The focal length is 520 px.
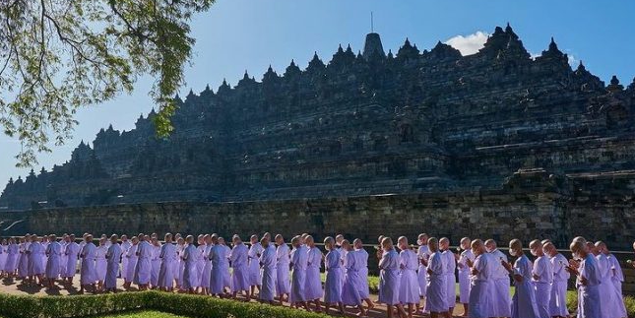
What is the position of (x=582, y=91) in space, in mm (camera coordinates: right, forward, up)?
(13070, 25761, 3356)

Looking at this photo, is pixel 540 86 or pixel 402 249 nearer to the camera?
pixel 402 249

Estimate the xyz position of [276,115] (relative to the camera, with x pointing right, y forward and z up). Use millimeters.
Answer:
(-3418, 42884, 3579)

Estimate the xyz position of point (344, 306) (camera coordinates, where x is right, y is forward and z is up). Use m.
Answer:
(0.57, 11.19, -3.17)

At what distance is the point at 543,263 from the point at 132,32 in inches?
359

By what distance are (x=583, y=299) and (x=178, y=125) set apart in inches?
1915

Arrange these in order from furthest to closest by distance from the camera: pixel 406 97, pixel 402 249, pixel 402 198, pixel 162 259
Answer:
pixel 406 97 → pixel 402 198 → pixel 162 259 → pixel 402 249

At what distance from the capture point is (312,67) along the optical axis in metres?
47.8

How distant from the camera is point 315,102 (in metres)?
40.3

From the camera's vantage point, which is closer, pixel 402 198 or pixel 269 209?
pixel 402 198

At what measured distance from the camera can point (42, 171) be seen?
192 ft

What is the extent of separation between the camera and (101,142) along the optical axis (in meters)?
64.7

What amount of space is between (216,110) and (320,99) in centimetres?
1335

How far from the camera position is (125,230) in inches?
1084

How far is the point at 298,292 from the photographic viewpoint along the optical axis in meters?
11.4

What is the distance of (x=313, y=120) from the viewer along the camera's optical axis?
128ft

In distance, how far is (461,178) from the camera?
1005 inches

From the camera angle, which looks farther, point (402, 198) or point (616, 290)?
point (402, 198)

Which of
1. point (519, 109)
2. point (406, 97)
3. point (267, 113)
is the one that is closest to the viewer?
point (519, 109)

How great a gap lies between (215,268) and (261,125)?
102ft

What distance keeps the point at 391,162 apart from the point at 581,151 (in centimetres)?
857

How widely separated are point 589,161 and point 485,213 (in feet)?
29.1

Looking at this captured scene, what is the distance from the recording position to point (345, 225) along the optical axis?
768 inches
